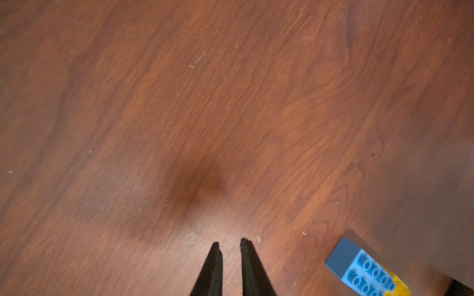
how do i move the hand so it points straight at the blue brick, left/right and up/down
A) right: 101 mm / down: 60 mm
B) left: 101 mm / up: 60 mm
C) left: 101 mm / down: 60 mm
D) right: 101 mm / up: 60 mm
A
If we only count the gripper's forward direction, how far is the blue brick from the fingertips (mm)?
25 mm
